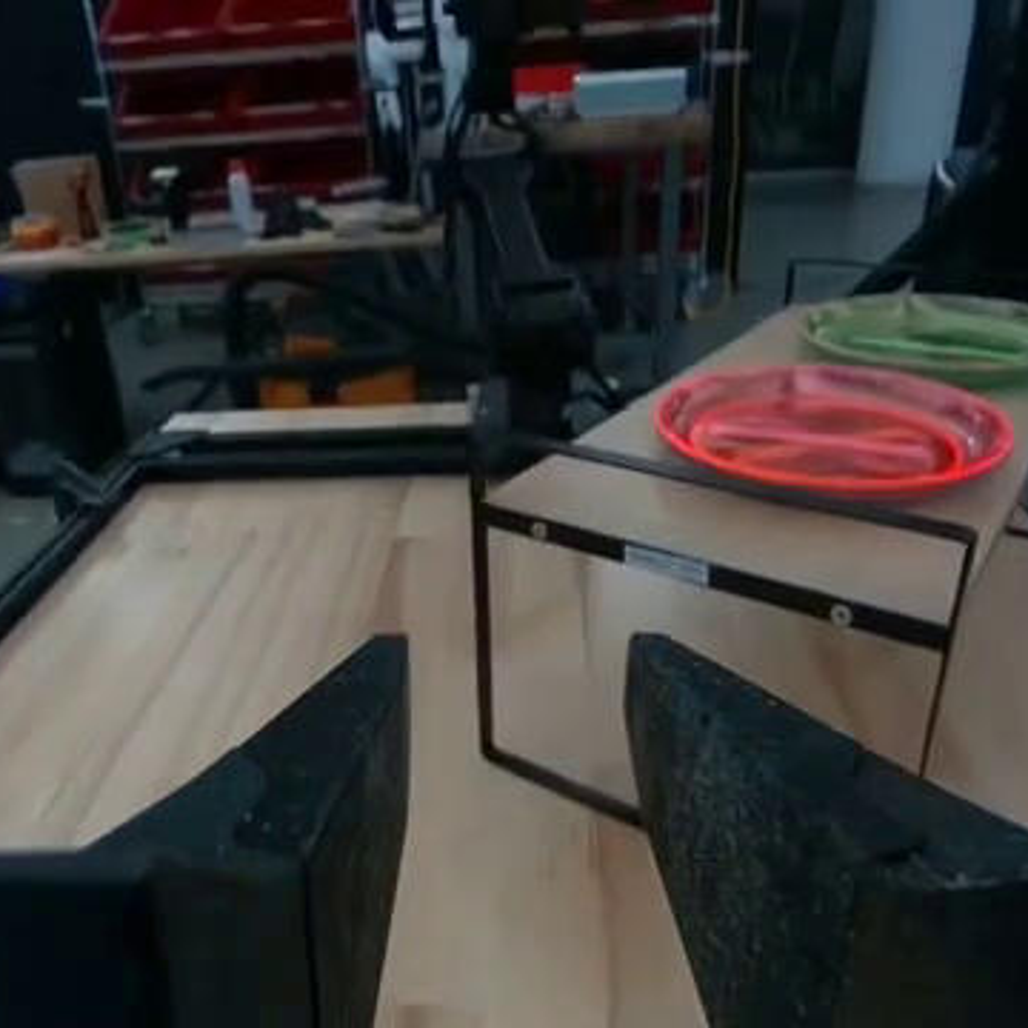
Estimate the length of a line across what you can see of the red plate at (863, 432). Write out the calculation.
Real size ≈ 15.2 cm
Edges: (661, 432), (1012, 432)
Apparent size = 1012 - 661 = 351 px
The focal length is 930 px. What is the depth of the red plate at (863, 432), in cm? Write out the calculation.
Distance = focal length * real size / apparent size = 930 * 15.2 / 351 = 40.3 cm
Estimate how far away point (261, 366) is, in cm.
260.4
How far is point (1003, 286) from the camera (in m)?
0.678
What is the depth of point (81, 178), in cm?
324.6
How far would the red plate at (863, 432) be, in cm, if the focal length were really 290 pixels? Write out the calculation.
Distance = focal length * real size / apparent size = 290 * 15.2 / 351 = 12.6 cm
